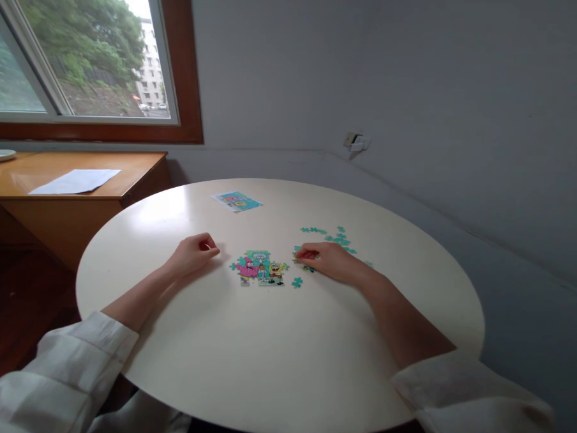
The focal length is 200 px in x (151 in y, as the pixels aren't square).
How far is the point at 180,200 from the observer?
55.5 centimetres

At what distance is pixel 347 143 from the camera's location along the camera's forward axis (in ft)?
4.147

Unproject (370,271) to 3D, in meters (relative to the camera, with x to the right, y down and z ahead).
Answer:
(0.113, 0.107, 0.338)

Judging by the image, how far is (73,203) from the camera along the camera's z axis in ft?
1.775

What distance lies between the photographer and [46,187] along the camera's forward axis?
1.803ft

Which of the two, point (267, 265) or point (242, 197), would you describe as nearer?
point (267, 265)

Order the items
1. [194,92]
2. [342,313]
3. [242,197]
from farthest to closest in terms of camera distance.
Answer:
[194,92]
[242,197]
[342,313]

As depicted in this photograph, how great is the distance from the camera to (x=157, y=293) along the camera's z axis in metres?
0.260

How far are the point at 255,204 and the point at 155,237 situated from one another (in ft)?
0.995

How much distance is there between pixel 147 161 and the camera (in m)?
0.931

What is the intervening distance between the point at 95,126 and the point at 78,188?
32.16 inches

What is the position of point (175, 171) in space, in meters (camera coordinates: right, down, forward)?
(-0.736, -0.398, 1.202)

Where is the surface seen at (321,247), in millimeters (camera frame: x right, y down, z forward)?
(51, 69, 369)

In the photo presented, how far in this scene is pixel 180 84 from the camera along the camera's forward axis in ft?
3.158

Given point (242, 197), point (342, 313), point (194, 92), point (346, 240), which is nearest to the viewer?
point (342, 313)

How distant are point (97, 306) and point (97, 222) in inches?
22.59

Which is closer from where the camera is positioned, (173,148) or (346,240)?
(346,240)

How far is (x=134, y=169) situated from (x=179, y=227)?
0.658m

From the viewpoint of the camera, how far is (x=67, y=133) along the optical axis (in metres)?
0.957

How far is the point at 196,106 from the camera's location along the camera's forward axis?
1065 millimetres

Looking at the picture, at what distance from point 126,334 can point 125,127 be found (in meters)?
1.450

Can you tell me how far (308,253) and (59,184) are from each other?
932mm

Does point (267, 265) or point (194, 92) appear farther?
point (194, 92)
